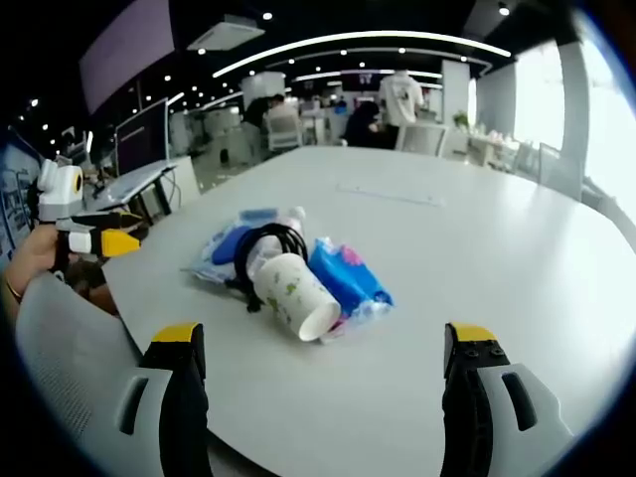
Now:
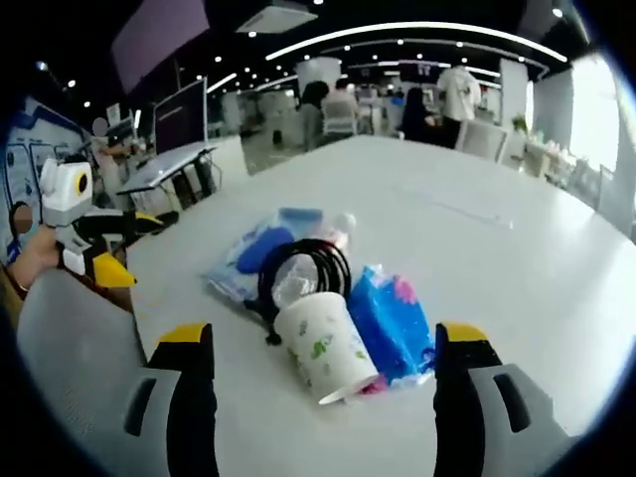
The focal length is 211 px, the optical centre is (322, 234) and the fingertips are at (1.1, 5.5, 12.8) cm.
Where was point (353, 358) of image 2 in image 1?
[317, 291]
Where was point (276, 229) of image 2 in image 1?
[240, 227]
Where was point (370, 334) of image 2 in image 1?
[328, 283]
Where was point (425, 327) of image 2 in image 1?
[373, 278]
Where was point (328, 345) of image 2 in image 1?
[297, 284]
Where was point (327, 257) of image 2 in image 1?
[287, 235]
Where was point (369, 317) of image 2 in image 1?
[325, 273]
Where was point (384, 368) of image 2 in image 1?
[344, 305]
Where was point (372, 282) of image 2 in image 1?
[323, 249]
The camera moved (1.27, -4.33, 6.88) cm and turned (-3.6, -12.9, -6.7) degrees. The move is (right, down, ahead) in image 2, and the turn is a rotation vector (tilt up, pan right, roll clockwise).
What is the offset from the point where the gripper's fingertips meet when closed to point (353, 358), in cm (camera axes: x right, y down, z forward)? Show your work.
In image 1: (317, 291)
Lens distortion: too large to triangulate
Estimated depth: about 12.9 cm
Right of the camera: about 2.2 cm
Down from the camera: about 8.7 cm
From the fingertips = (right, down, depth) - fingertips = (2.2, 8.7, 12.9) - (1.1, 5.5, 12.8) = (1.1, 3.2, 0.1) cm
Between the fingers? no
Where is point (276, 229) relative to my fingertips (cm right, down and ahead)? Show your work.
In image 1: (240, 227)
Lens distortion: small
With the camera's turn undone = (240, 227) rotated by (3.6, 12.9, 6.7) degrees = (293, 208)
Shift in y = 208 - 229 = -21 px
Pixels from centre = 208 - 234 = -26 px
Depth = (focal length * move down - pixels from centre * move ahead) / shift = (211 * (-4.33) - (-26) * 6.88) / (-21) = (-913.63 - (-178.88)) / (-21) = -734.75 / (-21) = 35.0 cm
Right of the camera = (x - centre x) * depth / focal length = (276 - 322) * 35.0 / 211 = -7.6 cm
Down from the camera = (y - centre y) * depth / focal length = (229 - 234) * 35.0 / 211 = -0.8 cm
From the fingertips = (right, down, depth) - fingertips = (-7.6, -0.8, 35.0) - (1.1, 5.5, 12.8) = (-8.7, -6.3, 22.2) cm
Between the fingers? no
